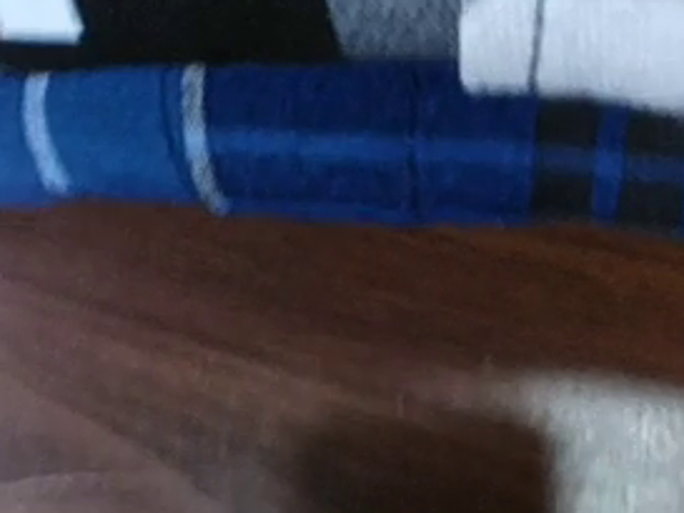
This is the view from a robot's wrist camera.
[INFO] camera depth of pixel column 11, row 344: 5.3 in
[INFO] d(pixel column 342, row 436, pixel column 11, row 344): 2.3 in
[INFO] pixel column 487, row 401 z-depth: 4.5 in
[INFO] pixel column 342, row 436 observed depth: 4.6 in
